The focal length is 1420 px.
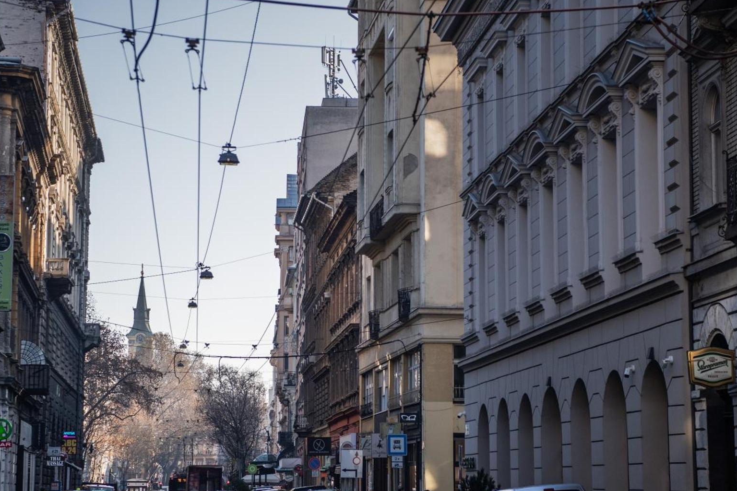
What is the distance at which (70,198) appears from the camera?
79.2 meters

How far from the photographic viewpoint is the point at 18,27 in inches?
2392

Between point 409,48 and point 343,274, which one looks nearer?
point 409,48

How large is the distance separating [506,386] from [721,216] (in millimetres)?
14914

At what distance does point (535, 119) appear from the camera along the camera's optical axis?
31006 millimetres

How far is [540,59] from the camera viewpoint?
31.3 meters

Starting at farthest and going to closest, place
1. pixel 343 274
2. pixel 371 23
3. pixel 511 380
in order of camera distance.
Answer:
pixel 343 274
pixel 371 23
pixel 511 380

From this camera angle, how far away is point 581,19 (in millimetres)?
28475

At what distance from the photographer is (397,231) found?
52494 millimetres

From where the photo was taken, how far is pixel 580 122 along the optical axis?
1097 inches

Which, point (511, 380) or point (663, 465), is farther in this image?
point (511, 380)

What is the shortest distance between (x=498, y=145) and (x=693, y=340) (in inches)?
541

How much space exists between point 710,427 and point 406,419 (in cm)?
2594

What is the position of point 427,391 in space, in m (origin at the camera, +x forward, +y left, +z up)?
(48.04, -2.00, -4.92)

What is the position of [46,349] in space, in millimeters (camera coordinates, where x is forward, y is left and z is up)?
(65529, 14841, -4784)

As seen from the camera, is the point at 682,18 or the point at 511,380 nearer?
the point at 682,18

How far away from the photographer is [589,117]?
89.9ft

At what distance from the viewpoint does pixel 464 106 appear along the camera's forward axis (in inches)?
1571

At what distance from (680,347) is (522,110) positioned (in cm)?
1129

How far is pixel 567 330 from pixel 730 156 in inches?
379

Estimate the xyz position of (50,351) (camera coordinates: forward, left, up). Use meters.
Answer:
(67.72, 15.13, -5.03)

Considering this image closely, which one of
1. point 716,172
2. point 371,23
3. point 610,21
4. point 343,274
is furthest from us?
point 343,274

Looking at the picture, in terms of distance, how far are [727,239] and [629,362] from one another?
6903 millimetres
